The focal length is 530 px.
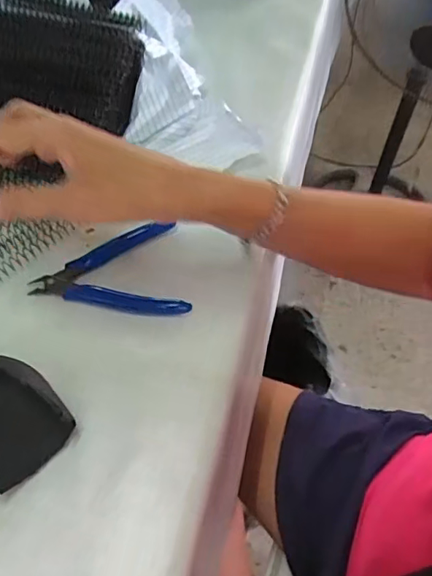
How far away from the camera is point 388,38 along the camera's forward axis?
97.9cm

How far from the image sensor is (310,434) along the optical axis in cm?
53.7

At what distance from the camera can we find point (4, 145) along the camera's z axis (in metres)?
0.31

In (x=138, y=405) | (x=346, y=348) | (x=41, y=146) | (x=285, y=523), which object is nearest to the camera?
(x=41, y=146)

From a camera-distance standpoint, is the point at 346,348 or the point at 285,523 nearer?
the point at 285,523

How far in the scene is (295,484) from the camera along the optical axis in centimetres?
50.7

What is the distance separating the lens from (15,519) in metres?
0.31

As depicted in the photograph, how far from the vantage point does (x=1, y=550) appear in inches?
11.93

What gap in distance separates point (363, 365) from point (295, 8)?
822 mm

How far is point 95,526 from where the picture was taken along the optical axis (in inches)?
12.15

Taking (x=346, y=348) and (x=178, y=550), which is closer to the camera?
(x=178, y=550)

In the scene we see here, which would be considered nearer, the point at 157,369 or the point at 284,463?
the point at 157,369

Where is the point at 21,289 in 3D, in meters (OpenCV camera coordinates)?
(-0.150, 0.001, 0.402)

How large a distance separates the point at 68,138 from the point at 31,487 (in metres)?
0.21

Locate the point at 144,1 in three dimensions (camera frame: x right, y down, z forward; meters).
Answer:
(-0.076, -0.305, 0.539)

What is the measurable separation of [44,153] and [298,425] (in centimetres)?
38.1

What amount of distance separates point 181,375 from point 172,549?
0.11m

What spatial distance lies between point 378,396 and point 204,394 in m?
0.95

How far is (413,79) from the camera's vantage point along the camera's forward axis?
0.97m

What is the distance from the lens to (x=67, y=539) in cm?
30.5

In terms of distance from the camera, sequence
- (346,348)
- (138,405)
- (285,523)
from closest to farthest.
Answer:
(138,405), (285,523), (346,348)

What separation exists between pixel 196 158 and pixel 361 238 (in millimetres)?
175

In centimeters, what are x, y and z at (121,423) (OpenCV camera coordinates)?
(-6.1, 8.7, 34.3)
